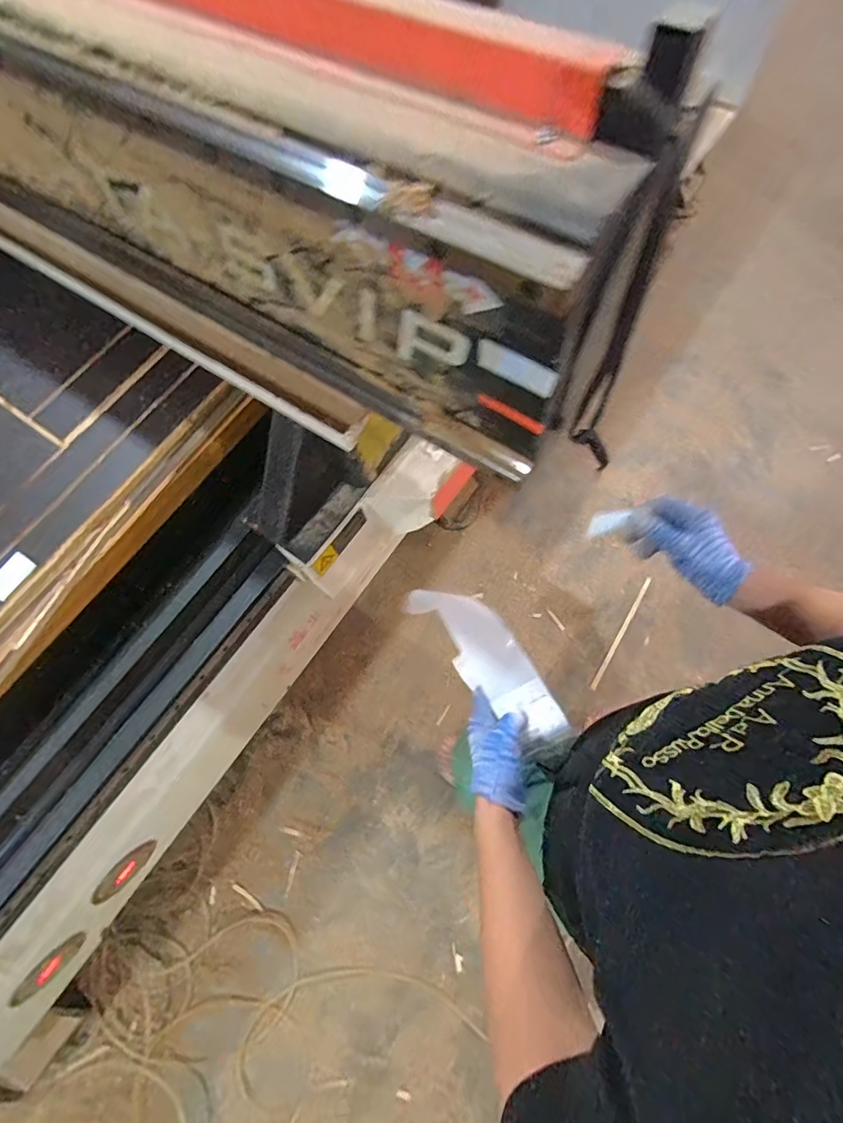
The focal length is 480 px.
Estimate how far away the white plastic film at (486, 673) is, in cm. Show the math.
Edge pixels: (430, 590), (556, 742)
Physical size ≈ 21.9 cm
Size in pixels = √((556 − 430)² + (742 − 590)²) = 197 px
Distance from the camera = focal length × physical size / size in pixels = 480 × 21.9 / 197 = 53.4 cm
